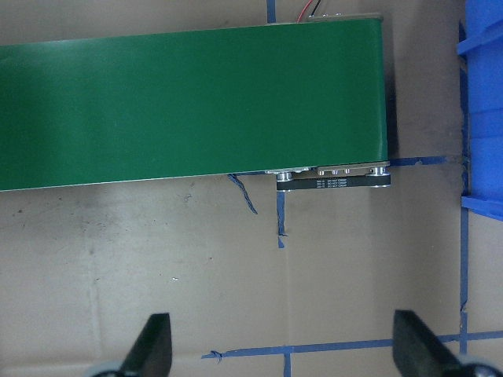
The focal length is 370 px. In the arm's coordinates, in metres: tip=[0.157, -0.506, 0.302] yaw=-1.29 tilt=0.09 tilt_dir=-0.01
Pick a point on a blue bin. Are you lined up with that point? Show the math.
Blue bin: pixel (481, 47)
Spot straight below the gripper: (257, 227)
Offset right in the image ≈ 0.259 m
Offset up in the image ≈ 0.206 m
Image right, in the arm's axes = (cos(yaw), sin(yaw)) = (cos(-1.29), sin(-1.29)) = (0.277, -0.961)
Image up, in the arm's axes = (-sin(yaw), cos(yaw)) = (0.961, 0.277)
Move = offset right × image right + offset up × image up = 0.259 × (0.277, -0.961) + 0.206 × (0.961, 0.277) = (0.270, -0.192) m
Target = tip + move = (0.157, -0.506) + (0.270, -0.192) = (0.427, -0.698) m
Distance to move = √(0.270² + (-0.192)²) = 0.331 m
Lined up (within 0.02 m)? 0.331 ≥ 0.02, so no
